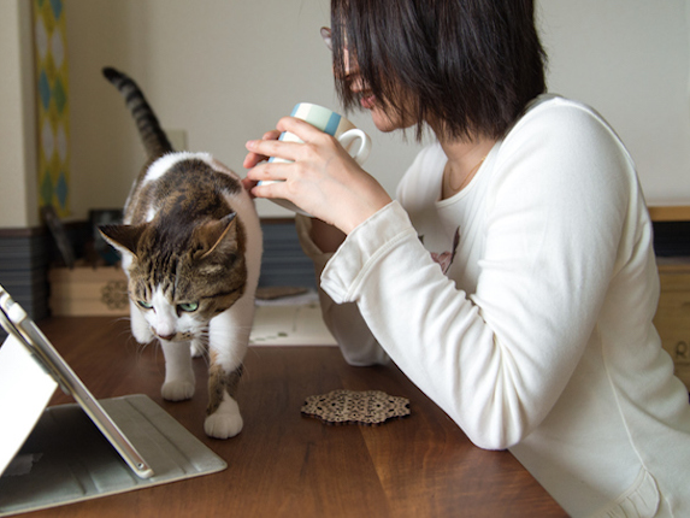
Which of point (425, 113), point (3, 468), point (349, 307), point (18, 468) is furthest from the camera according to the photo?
point (349, 307)

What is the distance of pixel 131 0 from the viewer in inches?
63.9

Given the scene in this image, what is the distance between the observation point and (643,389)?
28.6 inches

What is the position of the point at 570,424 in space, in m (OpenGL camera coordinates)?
(0.28, -0.20, -0.72)

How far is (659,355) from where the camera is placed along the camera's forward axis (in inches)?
29.9

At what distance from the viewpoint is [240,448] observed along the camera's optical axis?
0.64m

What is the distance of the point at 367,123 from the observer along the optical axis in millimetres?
1702

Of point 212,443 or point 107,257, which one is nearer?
point 212,443

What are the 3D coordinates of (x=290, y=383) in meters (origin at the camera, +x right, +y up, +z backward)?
(-0.09, -0.20, -0.90)

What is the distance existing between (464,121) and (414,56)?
0.37 ft

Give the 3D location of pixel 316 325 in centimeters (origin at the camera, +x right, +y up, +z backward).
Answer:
(-7, -15, -128)

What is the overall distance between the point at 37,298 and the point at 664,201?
174cm

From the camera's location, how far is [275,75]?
169cm

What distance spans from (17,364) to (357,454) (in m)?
0.36

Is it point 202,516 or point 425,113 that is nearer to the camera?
point 202,516

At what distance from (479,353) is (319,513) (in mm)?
235

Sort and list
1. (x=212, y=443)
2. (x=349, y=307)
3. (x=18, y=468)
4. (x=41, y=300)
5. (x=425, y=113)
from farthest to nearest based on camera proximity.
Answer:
1. (x=41, y=300)
2. (x=349, y=307)
3. (x=425, y=113)
4. (x=212, y=443)
5. (x=18, y=468)

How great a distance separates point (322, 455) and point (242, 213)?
1.22 ft

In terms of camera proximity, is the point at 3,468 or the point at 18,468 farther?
the point at 18,468

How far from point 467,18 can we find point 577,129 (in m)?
0.19

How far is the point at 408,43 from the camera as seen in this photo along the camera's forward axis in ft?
2.33

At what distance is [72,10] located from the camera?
5.28 ft

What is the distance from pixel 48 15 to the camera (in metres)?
1.45
